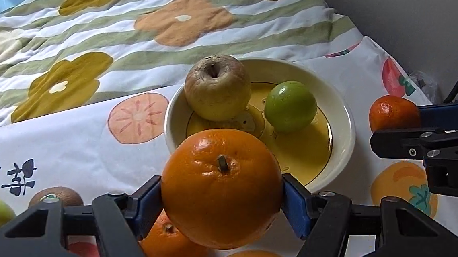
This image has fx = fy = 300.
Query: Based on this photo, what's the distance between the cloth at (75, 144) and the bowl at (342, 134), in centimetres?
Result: My estimate is 31 centimetres.
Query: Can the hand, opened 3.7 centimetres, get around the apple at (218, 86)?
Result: No
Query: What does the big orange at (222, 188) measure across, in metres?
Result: Somewhere near 0.05 metres.
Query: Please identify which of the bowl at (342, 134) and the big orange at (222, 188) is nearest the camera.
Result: It looks like the big orange is nearer.
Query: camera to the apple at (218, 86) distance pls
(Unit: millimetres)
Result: About 297 millimetres from the camera.
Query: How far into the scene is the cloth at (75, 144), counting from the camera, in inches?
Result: The depth is 13 inches.
